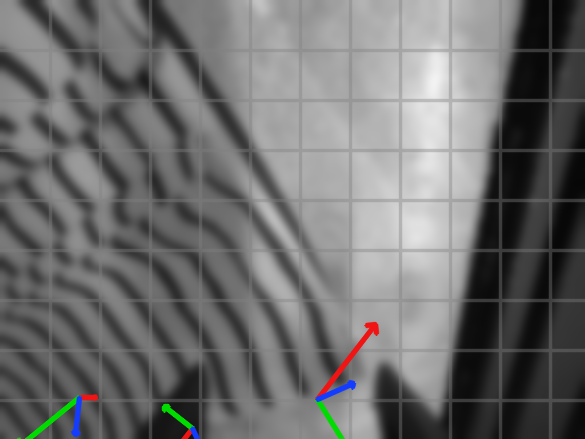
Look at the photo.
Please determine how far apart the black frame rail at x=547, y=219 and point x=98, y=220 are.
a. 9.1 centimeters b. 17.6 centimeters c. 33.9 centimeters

b. 17.6 centimeters

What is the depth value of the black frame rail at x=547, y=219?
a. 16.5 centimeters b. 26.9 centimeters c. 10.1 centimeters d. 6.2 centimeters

c. 10.1 centimeters

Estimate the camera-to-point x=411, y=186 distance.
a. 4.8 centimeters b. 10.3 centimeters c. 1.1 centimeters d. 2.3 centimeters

b. 10.3 centimeters

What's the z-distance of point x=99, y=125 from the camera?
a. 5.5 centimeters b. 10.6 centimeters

b. 10.6 centimeters

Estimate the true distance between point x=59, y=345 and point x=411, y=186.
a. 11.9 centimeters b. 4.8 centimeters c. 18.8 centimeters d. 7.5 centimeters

c. 18.8 centimeters

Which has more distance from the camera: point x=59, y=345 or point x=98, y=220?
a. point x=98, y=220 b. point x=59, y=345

b. point x=59, y=345

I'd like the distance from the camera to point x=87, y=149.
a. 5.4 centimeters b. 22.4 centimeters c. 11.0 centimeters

c. 11.0 centimeters

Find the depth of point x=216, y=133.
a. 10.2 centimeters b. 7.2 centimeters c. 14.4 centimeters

a. 10.2 centimeters

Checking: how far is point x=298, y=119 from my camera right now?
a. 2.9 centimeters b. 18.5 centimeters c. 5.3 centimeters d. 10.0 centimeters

d. 10.0 centimeters

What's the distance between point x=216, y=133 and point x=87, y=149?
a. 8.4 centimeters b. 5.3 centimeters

b. 5.3 centimeters

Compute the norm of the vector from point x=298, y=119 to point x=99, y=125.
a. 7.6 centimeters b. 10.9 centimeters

a. 7.6 centimeters

